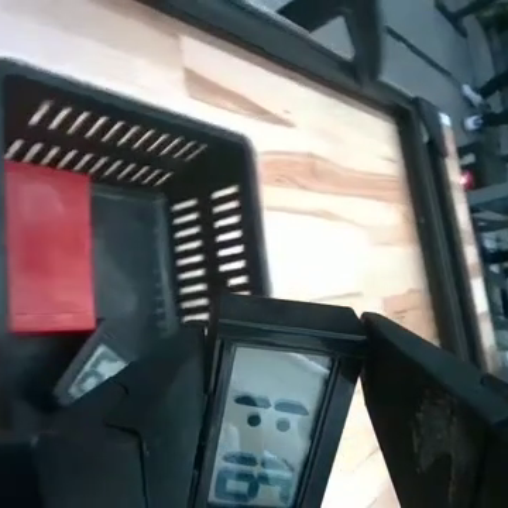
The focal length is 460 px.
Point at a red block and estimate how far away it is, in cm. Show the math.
Location: (47, 251)
Edge pixels: (47, 168), (52, 333)
Apparent size = √((52 − 47)² + (333 − 168)²) = 165 px
True size ≈ 6.2 cm
Distance from the camera = focal length × true size / apparent size = 460 × 6.2 / 165 = 17.3 cm
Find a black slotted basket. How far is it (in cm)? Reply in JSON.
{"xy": [122, 170], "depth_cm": 20.0}
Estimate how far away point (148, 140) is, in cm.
18.5
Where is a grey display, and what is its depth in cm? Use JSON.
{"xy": [273, 414], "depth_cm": 9.9}
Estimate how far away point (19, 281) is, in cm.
15.6
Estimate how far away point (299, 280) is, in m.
0.31
